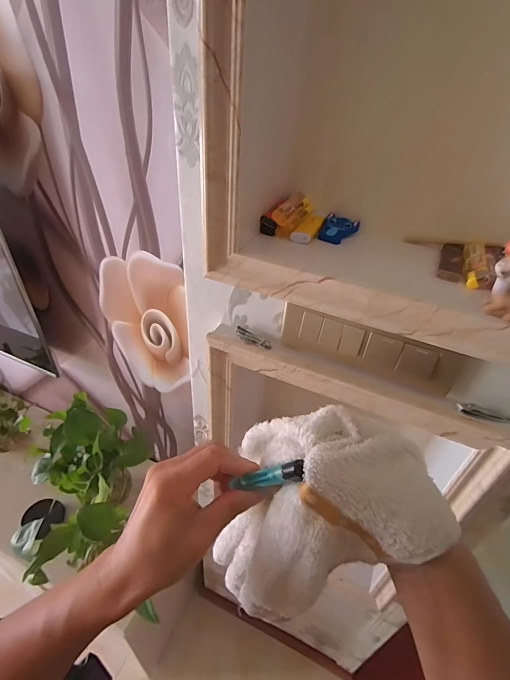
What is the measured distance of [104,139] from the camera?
53.6cm

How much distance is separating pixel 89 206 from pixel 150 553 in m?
0.576

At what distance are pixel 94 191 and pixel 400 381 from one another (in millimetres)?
559

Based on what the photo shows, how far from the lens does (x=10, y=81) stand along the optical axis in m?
0.546

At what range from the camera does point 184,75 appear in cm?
33.6

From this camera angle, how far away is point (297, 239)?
41.7cm

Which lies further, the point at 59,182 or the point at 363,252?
the point at 59,182

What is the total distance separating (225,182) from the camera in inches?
13.63

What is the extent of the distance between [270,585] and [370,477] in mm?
116

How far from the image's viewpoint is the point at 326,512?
225mm

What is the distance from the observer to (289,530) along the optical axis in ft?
0.760

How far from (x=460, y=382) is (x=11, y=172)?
794 mm

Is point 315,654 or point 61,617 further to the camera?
point 315,654

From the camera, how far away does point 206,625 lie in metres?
1.086

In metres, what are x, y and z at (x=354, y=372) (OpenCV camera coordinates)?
(0.118, 0.038, 0.432)

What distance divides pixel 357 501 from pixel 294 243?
292mm

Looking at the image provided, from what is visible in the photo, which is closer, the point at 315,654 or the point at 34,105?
the point at 34,105

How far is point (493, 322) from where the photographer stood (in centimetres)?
32.1

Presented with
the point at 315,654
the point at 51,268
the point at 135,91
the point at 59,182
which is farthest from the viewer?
the point at 315,654

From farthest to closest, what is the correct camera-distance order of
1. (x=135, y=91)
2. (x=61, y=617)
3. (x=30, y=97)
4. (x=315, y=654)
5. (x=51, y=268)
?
(x=315, y=654) → (x=51, y=268) → (x=30, y=97) → (x=135, y=91) → (x=61, y=617)

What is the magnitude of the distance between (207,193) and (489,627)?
40.8 centimetres

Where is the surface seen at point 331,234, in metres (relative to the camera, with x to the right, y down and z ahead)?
(0.089, -0.124, 0.424)

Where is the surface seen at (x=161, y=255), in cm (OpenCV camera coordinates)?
(-16.1, -14.5, 62.3)
